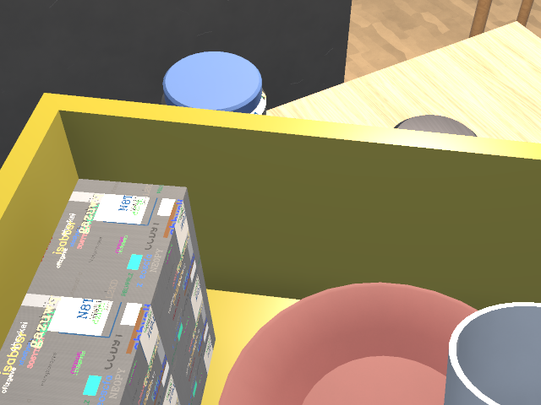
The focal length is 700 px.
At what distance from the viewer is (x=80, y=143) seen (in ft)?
1.432

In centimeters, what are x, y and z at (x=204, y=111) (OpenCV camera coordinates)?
(-3.9, -5.4, 41.8)

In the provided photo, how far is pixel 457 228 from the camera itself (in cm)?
44.4

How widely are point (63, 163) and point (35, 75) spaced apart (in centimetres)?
52.9

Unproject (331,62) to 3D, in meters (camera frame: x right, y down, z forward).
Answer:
(0.102, -0.233, 1.170)

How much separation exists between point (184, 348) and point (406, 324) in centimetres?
13.0

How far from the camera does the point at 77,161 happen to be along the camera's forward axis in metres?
0.450

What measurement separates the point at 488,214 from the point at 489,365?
0.118 metres

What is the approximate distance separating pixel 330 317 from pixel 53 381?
162 millimetres

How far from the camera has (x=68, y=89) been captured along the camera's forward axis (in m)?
0.952

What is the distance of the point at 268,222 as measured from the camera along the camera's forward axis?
18.38 inches

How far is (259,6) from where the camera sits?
101.6cm

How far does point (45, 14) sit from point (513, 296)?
651mm

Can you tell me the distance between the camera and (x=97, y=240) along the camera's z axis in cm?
36.5

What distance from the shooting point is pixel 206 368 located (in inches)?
18.89

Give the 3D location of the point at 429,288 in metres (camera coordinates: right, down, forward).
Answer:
(0.113, 0.061, 0.495)

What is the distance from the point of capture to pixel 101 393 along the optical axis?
12.07 inches
